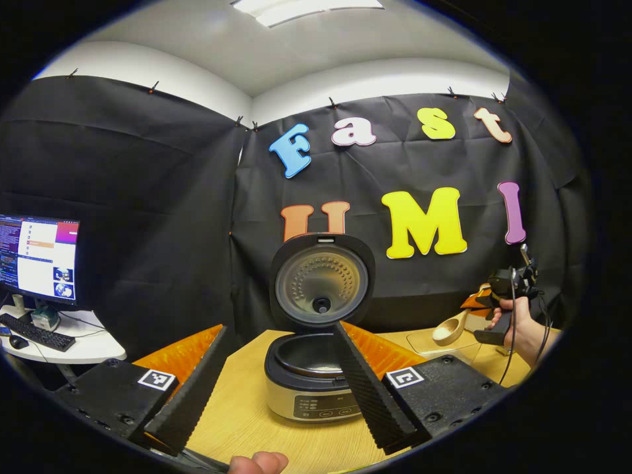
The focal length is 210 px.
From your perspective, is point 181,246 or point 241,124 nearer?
point 181,246

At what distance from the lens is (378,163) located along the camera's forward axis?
33.14 inches

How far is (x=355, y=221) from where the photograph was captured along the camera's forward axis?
2.783 ft

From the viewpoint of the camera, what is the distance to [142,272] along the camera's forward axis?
1.981 ft

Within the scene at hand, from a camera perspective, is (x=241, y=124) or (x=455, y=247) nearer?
(x=455, y=247)

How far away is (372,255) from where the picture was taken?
15.71 inches

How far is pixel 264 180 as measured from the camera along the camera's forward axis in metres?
1.066

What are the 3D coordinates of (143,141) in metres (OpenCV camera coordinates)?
(-0.726, -0.490, 0.579)

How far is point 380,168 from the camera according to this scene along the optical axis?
837mm

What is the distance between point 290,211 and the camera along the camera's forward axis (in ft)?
3.170

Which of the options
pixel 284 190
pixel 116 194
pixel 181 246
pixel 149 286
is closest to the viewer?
pixel 116 194

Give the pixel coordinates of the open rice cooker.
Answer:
(315,369)

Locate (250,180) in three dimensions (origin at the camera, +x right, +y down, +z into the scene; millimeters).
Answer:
(-352, -359, 1069)

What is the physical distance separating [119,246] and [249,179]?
2.544ft

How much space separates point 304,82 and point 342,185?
175.3 cm

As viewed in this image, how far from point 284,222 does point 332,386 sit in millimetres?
836

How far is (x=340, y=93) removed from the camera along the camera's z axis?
142.8 cm

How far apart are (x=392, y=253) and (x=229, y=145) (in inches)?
43.10
